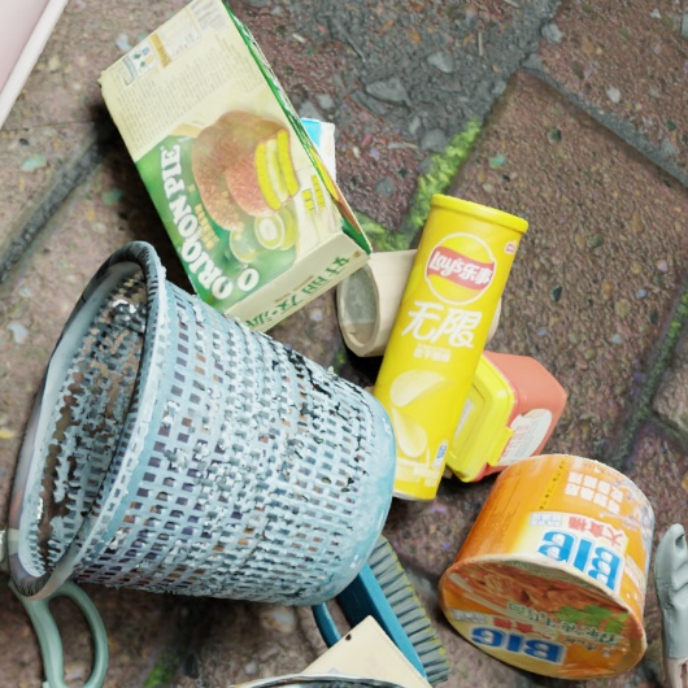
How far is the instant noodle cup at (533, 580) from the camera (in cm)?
87.6
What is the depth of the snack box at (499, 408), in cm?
91.9
